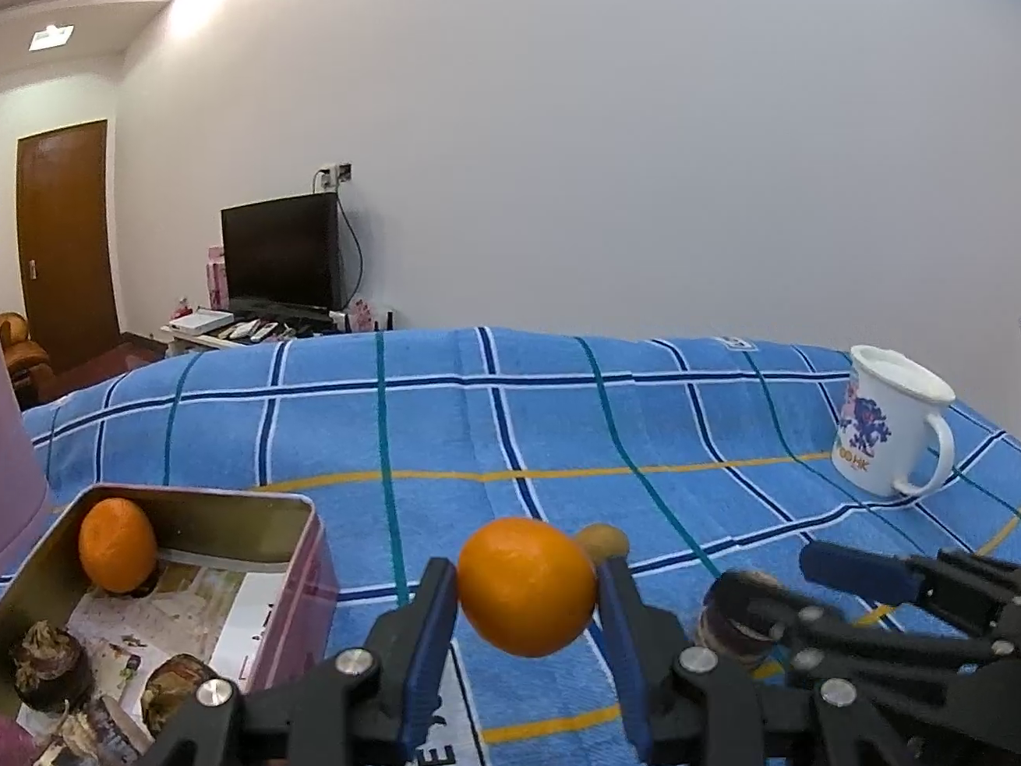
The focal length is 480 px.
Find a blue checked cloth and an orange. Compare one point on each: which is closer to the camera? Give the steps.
Blue checked cloth: at (412, 439), depth ~ 29.3 cm
Orange: at (524, 579), depth ~ 11.2 cm
Comparison: 11.2 < 29.3
Closer: orange
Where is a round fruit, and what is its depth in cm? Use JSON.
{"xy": [602, 541], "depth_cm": 22.4}
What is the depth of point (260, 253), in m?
1.615
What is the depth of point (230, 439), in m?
0.263
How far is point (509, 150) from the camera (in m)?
1.216
